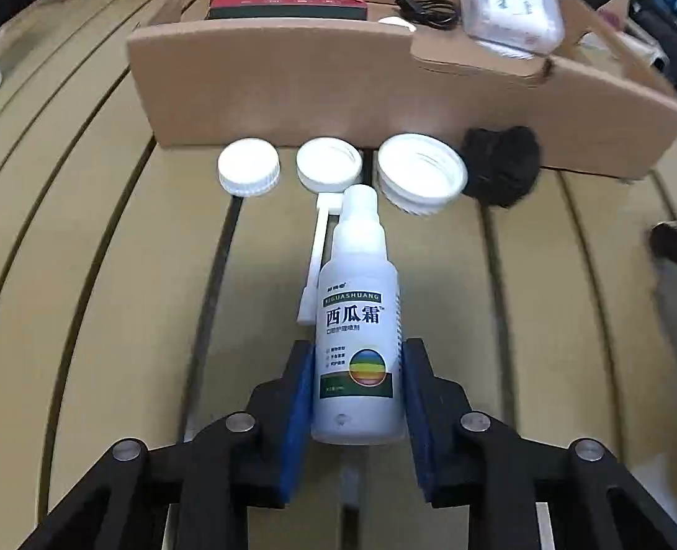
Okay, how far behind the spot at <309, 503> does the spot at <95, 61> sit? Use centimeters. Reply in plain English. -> The depth of the spot at <95, 61> exceeds that of the spot at <309, 503> by 11.1cm.
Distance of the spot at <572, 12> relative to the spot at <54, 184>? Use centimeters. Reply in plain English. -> The distance of the spot at <54, 184> from the spot at <572, 12> is about 41.6cm.
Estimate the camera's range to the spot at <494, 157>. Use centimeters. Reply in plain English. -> Seen from the camera, the spot at <494, 157> lies at a depth of 16.0cm.
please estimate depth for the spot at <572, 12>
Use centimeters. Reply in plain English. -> The distance between the camera and the spot at <572, 12> comes out to 23.3cm.
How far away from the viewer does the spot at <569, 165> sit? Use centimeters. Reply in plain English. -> From the lens, the spot at <569, 165> is about 19.6cm away.
